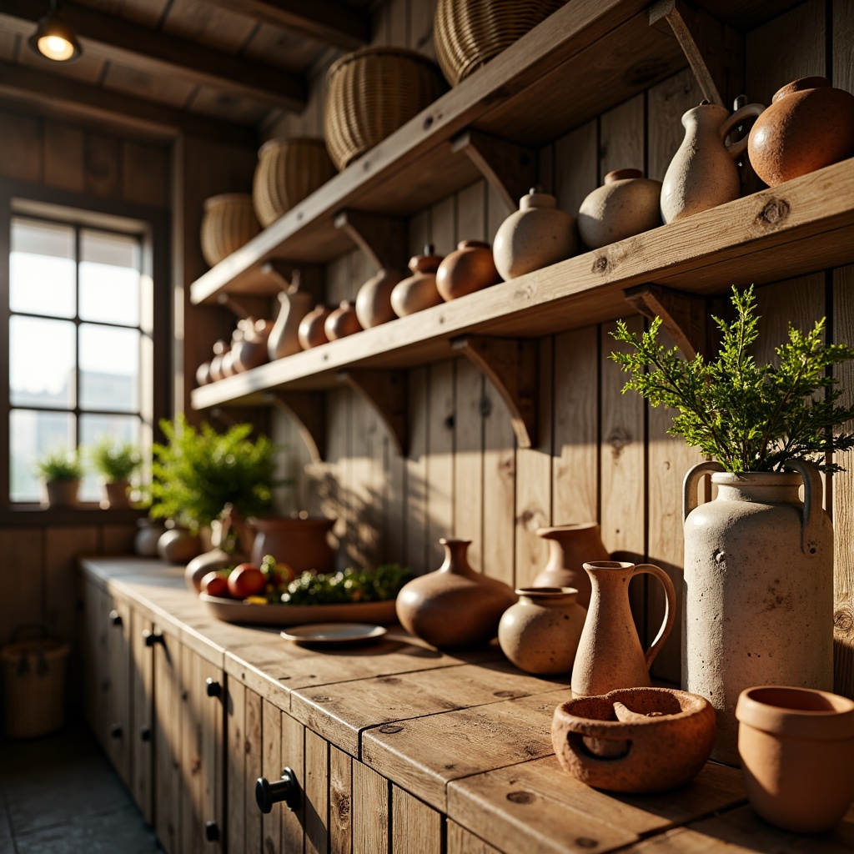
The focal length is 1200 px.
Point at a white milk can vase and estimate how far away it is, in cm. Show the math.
Position in the image: (754, 590)
Opposite edges: (736, 763), (764, 471)
Apparent span = sqrt((764 - 736)^2 + (763 - 471)^2) = 293 px
Actual span: about 40.4 cm
Distance = focal length * actual span / apparent span = 1200 * 40.4 / 293 = 165.5 cm
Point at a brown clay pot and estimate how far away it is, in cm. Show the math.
Position in the image: (634, 739)
Opposite edges: (552, 742), (714, 734)
Apparent span = sqrt((714 - 552)^2 + (742 - 734)^2) = 162 px
Actual span: about 21.0 cm
Distance = focal length * actual span / apparent span = 1200 * 21.0 / 162 = 155.6 cm
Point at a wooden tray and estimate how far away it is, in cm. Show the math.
Position in the image: (298, 611)
Opposite edges: (206, 606), (395, 615)
Apparent span = sqrt((395 - 206)^2 + (615 - 606)^2) = 189 px
Actual span: about 40.8 cm
Distance = focal length * actual span / apparent span = 1200 * 40.8 / 189 = 259.0 cm
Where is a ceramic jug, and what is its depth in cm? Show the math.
Position in the image: (616, 630)
Opposite edges: (603, 694), (632, 564)
Apparent span = sqrt((632 - 603)^2 + (694 - 564)^2) = 133 px
Actual span: about 20.1 cm
Distance = focal length * actual span / apparent span = 1200 * 20.1 / 133 = 181.4 cm
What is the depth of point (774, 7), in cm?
187.5
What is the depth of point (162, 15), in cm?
338.0
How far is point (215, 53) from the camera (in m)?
3.576
